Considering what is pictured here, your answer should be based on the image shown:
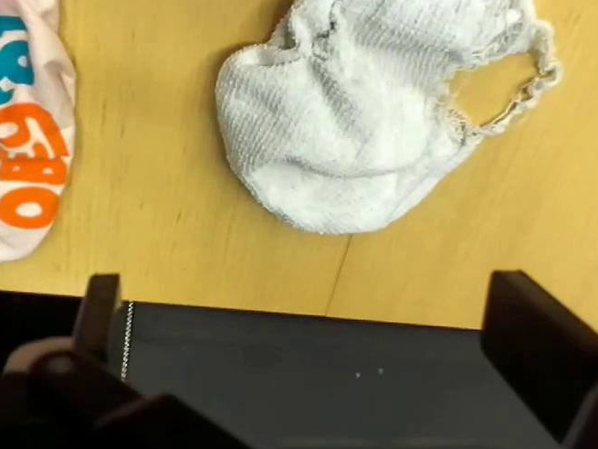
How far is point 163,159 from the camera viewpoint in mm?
541

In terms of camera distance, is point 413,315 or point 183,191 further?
point 413,315

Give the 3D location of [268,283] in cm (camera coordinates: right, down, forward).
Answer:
(-2.9, 5.5, 63.5)

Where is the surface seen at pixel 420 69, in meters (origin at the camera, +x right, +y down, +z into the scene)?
(0.081, -0.106, 0.476)

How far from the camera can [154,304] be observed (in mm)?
640

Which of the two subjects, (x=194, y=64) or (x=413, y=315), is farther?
(x=413, y=315)

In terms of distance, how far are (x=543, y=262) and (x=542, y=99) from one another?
171 mm

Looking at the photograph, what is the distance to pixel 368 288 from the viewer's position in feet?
2.14

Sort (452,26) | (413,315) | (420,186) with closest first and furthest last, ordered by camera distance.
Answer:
(452,26) → (420,186) → (413,315)

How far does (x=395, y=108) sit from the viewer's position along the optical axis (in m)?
0.49

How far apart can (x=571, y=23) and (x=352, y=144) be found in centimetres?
17.5

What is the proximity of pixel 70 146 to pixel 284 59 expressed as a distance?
0.18m

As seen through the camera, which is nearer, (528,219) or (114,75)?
(114,75)

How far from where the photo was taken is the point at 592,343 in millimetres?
127

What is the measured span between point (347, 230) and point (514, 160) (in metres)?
0.15

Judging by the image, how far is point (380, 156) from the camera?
1.632 feet

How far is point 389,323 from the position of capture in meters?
0.68

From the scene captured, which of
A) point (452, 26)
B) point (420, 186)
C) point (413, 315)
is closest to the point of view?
point (452, 26)

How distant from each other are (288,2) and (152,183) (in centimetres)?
18.5

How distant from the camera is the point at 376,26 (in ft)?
1.48

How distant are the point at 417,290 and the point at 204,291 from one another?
202 mm

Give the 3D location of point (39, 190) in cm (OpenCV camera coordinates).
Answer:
(-21.3, -2.8, 52.6)

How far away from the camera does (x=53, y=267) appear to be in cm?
59.9
